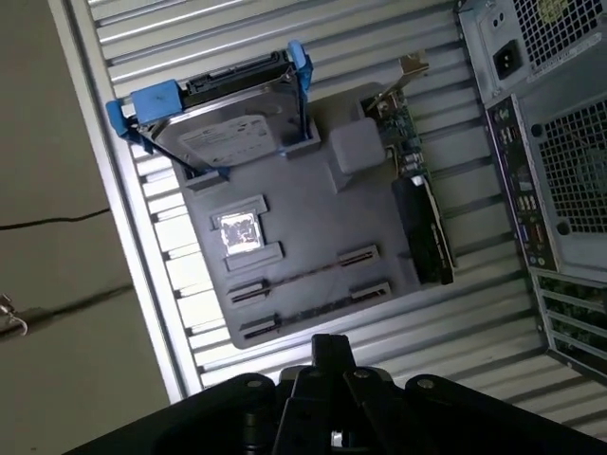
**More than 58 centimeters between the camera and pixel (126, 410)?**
Yes.

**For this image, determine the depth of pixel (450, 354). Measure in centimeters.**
Approx. 37.0 centimeters.

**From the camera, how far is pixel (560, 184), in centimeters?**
Approx. 28.5 centimeters.

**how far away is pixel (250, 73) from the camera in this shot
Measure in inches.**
Approx. 8.4 inches.

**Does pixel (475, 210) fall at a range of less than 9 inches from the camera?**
No.

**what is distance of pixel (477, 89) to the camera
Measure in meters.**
Approx. 0.365 meters.

